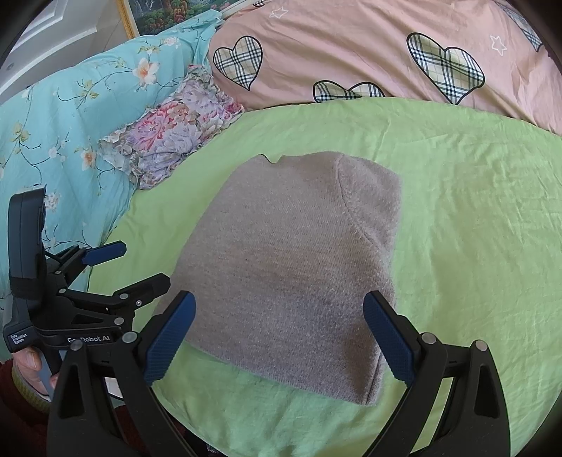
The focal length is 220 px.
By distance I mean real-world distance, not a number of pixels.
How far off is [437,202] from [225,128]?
636 millimetres

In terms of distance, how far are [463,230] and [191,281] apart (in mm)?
320

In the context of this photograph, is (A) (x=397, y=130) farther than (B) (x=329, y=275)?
Yes

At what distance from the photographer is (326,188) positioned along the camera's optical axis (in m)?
0.240

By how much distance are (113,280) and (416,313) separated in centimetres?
46.3

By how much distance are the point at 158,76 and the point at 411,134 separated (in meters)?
0.739

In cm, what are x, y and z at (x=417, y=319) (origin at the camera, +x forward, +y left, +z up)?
(15.6, -12.9, -8.2)

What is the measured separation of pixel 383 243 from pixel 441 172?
23.2cm

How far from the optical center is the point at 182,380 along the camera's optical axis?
16.7 cm

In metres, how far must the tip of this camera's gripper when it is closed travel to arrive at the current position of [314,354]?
0.059

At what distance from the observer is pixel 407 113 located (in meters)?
0.373

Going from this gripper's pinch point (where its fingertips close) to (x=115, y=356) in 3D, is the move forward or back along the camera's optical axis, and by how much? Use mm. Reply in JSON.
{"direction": "back", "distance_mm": 79}

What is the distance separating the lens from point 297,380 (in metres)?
0.128

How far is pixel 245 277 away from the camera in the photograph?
0.182 meters

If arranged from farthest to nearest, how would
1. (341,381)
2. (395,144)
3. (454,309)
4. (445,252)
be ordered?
(395,144)
(445,252)
(454,309)
(341,381)

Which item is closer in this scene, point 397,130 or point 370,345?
point 370,345

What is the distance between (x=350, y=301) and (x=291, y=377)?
7.1 cm

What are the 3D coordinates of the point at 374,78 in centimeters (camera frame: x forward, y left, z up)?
(40.3, -24.3, 38.3)

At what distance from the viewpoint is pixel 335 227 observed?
194mm

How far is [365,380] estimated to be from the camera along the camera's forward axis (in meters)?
0.111

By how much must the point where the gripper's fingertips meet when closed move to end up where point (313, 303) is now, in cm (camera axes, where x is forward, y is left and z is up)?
(2.4, -2.5, -1.8)

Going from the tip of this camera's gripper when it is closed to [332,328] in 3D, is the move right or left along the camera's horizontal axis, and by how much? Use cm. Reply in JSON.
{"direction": "right", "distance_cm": 3.8}

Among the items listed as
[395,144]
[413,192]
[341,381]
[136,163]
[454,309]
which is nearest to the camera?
[341,381]

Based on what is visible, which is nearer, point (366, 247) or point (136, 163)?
point (366, 247)

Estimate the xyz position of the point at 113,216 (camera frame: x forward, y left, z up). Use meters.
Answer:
(0.440, 0.432, 0.037)

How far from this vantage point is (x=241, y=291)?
0.589 feet

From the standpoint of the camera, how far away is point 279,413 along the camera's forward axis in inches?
5.16
